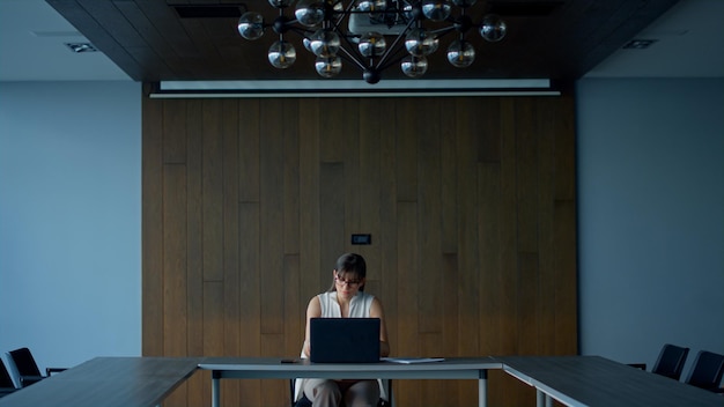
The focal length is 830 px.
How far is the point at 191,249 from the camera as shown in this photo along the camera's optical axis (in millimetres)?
7996

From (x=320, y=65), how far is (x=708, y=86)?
5.07m

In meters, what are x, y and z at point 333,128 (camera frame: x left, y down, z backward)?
(0.28, -0.73, -8.08)

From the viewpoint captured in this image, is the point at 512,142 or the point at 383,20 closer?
the point at 383,20

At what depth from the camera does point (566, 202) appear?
8094 millimetres

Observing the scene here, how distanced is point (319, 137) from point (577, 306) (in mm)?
3021

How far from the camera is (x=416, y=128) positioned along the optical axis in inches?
319

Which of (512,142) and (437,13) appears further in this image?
(512,142)

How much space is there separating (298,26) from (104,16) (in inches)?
55.1

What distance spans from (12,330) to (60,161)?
5.58 ft

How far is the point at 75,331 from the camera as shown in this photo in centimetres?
802

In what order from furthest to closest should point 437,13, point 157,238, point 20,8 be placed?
point 157,238, point 20,8, point 437,13

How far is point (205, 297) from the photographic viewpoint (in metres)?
7.96

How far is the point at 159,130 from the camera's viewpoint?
805 cm

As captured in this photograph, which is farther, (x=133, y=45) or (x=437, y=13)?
(x=133, y=45)

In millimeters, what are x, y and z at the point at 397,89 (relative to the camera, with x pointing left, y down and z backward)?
(-343, -1108, -8047)

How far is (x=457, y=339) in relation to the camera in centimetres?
795

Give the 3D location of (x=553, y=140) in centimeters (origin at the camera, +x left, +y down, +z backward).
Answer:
(-188, -62, -812)

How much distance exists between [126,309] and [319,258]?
6.37ft

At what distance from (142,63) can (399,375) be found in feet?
12.9

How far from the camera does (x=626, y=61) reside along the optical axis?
766cm

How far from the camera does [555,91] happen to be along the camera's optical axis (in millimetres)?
8094

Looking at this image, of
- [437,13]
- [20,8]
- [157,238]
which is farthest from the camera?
[157,238]
